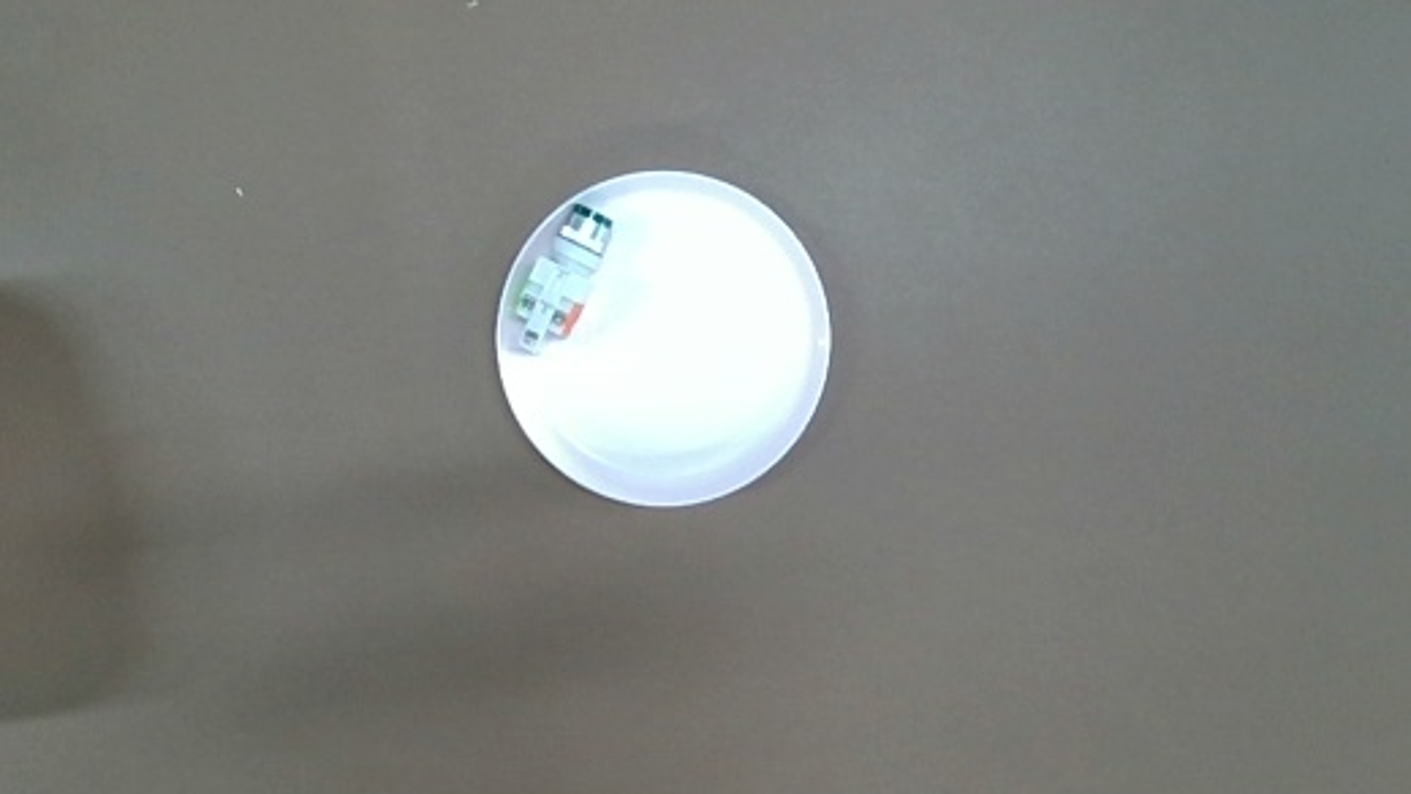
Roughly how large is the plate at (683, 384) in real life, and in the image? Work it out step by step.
Real span ≈ 18.6 cm
Opposite edges: (496, 338), (830, 338)
Apparent span = 830 - 496 = 334 px
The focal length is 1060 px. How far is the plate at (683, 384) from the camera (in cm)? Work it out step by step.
Depth = focal length × real span / apparent span = 1060 × 18.6 / 334 = 59.0 cm
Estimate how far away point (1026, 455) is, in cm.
60.3
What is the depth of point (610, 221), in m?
0.563
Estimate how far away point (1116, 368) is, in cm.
59.6
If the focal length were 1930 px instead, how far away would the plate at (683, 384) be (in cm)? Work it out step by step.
Depth = focal length × real span / apparent span = 1930 × 18.6 / 334 = 107.5 cm
